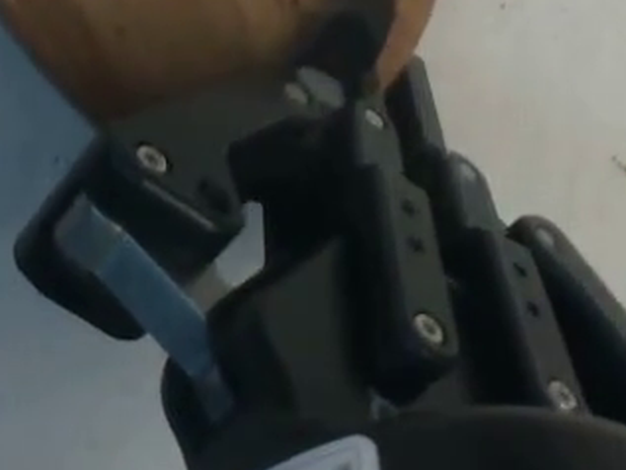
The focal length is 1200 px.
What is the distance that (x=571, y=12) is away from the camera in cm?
29.1

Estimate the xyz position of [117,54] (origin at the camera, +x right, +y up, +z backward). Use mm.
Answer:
(-40, 37, -246)

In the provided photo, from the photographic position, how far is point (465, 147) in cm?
30.7

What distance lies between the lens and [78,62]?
0.25 meters

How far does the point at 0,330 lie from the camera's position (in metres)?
0.31

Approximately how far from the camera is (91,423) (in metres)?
0.33

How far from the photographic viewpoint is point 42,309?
0.30m

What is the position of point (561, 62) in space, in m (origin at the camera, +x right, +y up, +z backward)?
(0.059, 0.042, -0.298)

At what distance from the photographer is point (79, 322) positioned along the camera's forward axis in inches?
12.22

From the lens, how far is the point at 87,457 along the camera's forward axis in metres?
0.34

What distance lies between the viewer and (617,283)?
34.4 centimetres

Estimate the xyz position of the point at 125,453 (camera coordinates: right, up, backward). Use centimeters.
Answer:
(-5.4, -6.3, -34.0)
